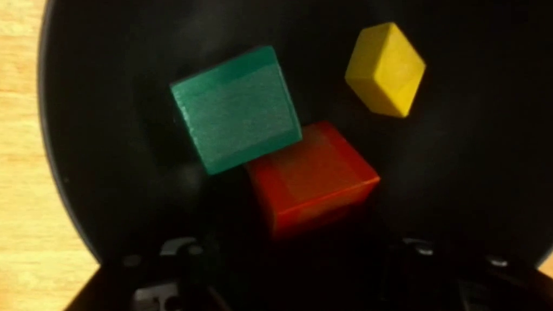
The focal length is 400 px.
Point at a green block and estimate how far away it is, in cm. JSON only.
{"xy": [234, 102], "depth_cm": 13.3}
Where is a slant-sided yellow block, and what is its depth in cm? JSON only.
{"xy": [386, 68], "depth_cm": 14.7}
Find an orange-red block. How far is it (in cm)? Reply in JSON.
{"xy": [314, 178], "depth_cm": 14.6}
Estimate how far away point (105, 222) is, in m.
0.13
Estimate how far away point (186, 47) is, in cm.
16.4
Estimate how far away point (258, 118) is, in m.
0.13
